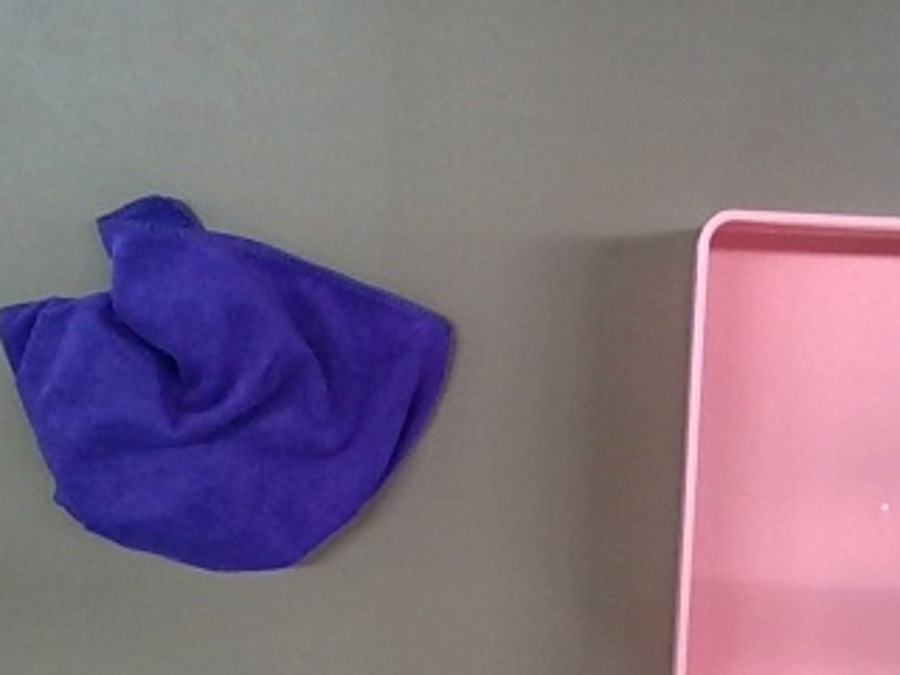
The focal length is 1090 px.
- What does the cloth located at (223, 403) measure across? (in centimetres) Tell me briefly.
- Just about 21.4 cm.
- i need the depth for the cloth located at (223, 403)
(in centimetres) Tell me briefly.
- Estimated at 54.5 cm.
